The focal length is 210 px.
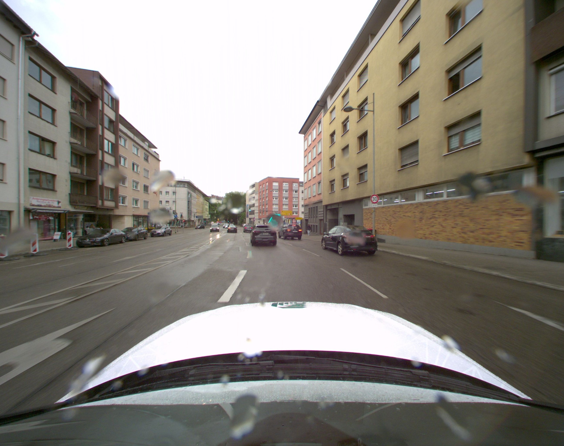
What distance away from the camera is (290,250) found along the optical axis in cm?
1236

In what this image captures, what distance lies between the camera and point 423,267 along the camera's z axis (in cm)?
717

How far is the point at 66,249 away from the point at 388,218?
75.9 ft

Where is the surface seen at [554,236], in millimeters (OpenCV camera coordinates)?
(8993, 482, 7062)

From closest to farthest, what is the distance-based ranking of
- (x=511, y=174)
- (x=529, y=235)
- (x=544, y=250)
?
(x=544, y=250) < (x=529, y=235) < (x=511, y=174)

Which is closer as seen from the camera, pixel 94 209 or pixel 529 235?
pixel 529 235

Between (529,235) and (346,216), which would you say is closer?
(529,235)

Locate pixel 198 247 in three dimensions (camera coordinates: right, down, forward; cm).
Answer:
(-608, 174, 1465)

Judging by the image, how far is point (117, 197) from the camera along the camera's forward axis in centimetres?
2801

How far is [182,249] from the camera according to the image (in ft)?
44.4

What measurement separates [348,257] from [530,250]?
6.34 m

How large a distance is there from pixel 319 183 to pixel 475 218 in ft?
70.7

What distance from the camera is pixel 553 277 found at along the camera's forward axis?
17.6ft

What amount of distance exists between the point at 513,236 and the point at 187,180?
7361 cm

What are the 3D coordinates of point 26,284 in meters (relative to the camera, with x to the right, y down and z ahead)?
(-7.06, 1.68, 5.74)

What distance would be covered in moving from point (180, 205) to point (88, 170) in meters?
46.2

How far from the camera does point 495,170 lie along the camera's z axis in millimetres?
8389

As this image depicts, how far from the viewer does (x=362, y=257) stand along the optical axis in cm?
951

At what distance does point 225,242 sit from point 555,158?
18420 mm

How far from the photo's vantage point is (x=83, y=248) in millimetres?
16066

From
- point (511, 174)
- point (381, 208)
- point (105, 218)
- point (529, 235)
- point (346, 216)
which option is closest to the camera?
point (529, 235)

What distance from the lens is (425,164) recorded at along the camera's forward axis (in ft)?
38.4

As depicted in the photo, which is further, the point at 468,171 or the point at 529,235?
the point at 468,171
